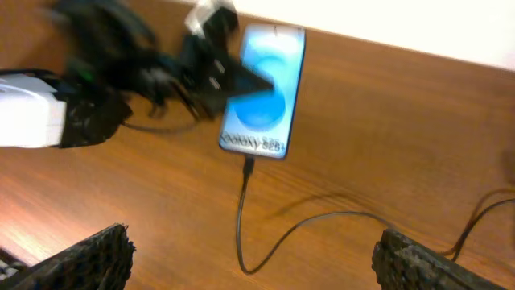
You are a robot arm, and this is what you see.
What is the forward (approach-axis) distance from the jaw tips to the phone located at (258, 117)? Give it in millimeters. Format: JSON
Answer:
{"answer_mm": 197}
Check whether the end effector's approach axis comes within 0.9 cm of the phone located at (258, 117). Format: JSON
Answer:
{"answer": false}
